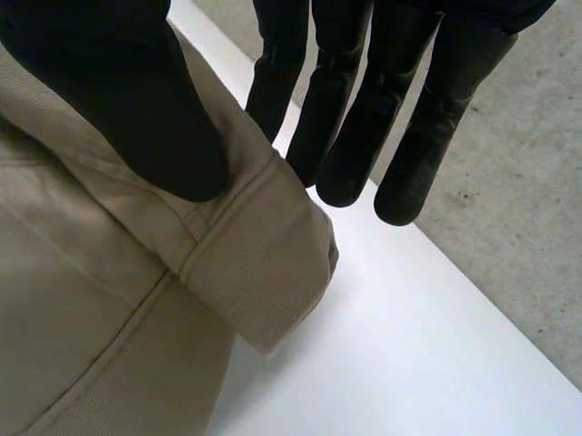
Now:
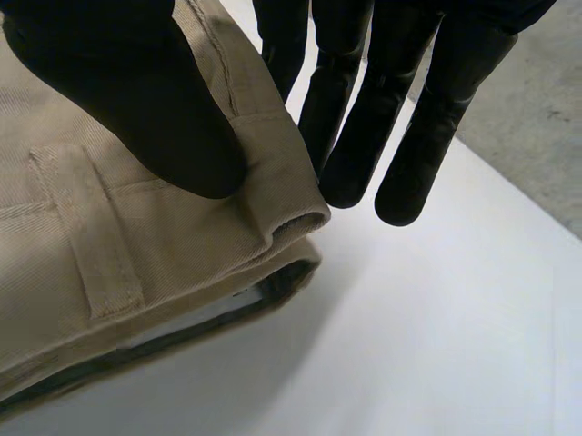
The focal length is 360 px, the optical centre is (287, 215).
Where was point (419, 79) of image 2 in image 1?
[451, 228]
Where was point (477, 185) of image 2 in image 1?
[530, 378]
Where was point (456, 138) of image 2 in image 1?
[491, 303]
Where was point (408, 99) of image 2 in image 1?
[436, 247]
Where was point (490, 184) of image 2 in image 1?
[543, 377]
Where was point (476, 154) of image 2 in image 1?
[517, 328]
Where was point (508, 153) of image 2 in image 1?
[557, 334]
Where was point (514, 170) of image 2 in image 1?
[564, 356]
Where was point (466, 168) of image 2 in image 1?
[512, 350]
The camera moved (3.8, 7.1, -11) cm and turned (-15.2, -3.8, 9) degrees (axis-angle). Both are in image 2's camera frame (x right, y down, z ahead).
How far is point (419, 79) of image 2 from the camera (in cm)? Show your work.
Match in image 1: (451, 228)
Lens distortion: small
Without the rotation = (451, 228) rotated by (15.2, 3.8, -9) degrees = (480, 100)
Shift in x = 480 - 419 = 61 px
Pixels from centre = 480 - 287 = 193 px
Depth = (focal length * move right - pixels from centre * move ahead) / shift = (360 * 3.8 - 193 * (-11)) / 61 = (1368 - (-2123)) / 61 = 3491 / 61 = 57.2 cm
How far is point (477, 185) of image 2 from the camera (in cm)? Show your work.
Match in image 1: (530, 378)
Lens distortion: small
Without the rotation = (530, 378) rotated by (15.2, 3.8, -9) degrees = (563, 239)
Shift in x = 563 - 477 = 86 px
Pixels from centre = 563 - 287 = 276 px
Depth = (focal length * move right - pixels from centre * move ahead) / shift = (360 * 3.8 - 276 * (-11)) / 86 = (1368 - (-3036)) / 86 = 4404 / 86 = 51.2 cm
